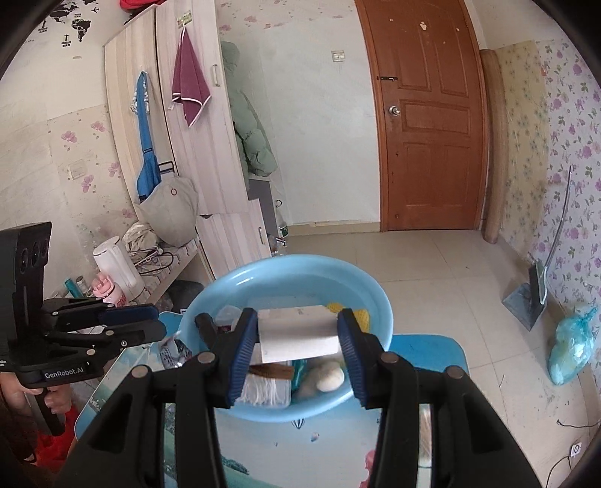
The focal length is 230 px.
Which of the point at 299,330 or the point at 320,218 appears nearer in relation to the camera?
the point at 299,330

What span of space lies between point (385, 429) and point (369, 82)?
1592 millimetres

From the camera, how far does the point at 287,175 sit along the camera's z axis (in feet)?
5.074

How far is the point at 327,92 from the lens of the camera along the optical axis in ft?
3.892

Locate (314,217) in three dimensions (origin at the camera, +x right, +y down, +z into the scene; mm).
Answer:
(125, -269, 1691)

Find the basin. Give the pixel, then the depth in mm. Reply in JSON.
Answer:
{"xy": [379, 300], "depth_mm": 251}

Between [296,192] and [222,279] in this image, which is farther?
[296,192]

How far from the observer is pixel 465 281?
104.9 centimetres

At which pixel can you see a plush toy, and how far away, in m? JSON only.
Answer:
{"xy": [331, 377], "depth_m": 0.164}

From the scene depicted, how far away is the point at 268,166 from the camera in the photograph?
1210mm

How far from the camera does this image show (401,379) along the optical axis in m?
0.060

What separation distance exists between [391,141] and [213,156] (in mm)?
1110

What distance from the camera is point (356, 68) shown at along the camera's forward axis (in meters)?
1.057

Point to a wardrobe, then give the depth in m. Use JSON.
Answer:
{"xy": [187, 149], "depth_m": 0.833}

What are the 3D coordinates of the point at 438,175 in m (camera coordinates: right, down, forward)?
(0.982, -0.545, 1.331)

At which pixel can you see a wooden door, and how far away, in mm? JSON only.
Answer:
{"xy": [428, 124], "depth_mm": 1160}

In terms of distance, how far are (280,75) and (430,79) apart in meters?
0.981

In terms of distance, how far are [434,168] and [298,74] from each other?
109.7 centimetres

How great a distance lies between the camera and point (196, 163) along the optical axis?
86.0cm

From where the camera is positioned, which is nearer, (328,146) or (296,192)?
(328,146)

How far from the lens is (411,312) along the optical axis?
0.974 metres

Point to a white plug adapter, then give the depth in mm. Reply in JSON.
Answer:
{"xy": [296, 333], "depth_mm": 117}
